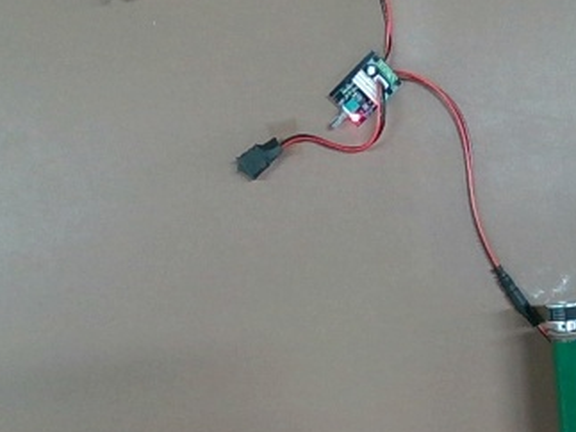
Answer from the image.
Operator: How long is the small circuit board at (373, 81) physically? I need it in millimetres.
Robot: 61 millimetres
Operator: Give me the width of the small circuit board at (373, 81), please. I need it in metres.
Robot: 0.035 metres
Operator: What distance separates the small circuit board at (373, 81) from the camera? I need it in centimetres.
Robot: 54.9 centimetres
